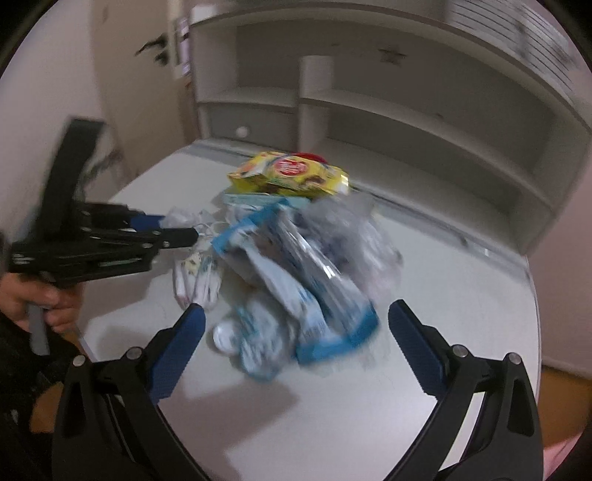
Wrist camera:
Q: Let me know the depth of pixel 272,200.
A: 25.9 centimetres
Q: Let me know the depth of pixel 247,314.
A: 17.4 centimetres
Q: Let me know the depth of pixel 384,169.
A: 40.6 centimetres
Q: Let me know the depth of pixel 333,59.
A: 34.1 centimetres
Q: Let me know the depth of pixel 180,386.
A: 15.7 centimetres
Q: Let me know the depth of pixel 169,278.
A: 23.2 centimetres
